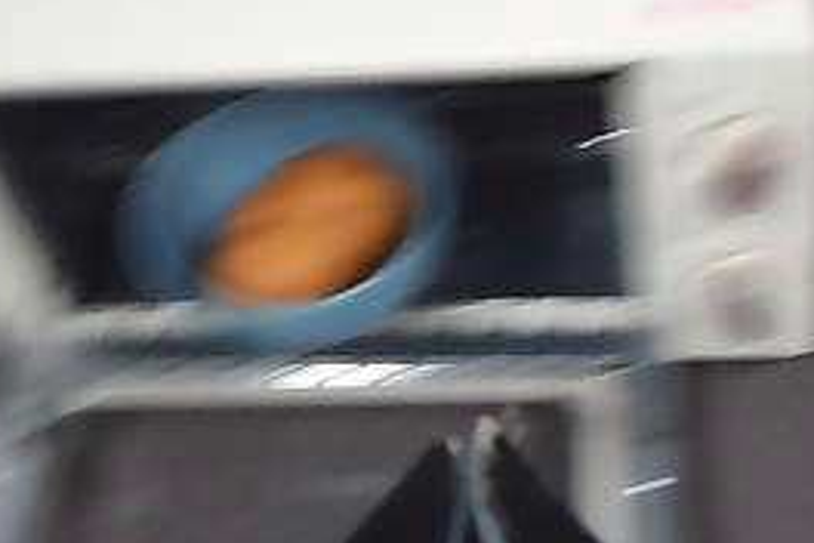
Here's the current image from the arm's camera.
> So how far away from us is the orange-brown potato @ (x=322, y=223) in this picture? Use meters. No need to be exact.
0.53m
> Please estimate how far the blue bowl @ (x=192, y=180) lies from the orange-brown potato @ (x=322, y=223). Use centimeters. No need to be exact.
7cm
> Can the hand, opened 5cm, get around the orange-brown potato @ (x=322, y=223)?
no
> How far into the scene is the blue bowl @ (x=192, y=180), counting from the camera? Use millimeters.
567mm
